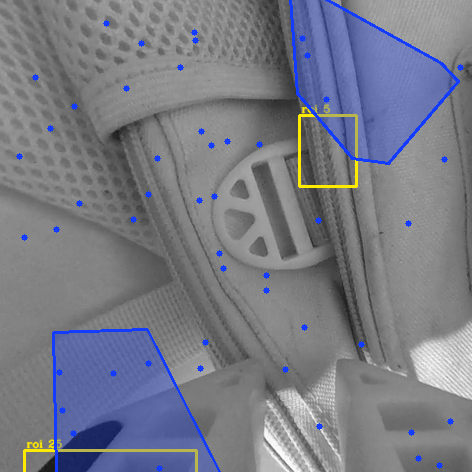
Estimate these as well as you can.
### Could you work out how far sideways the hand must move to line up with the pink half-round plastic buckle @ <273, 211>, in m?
left 0.007 m

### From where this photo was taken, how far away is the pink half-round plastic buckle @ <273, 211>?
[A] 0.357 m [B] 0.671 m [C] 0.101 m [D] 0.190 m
[C]

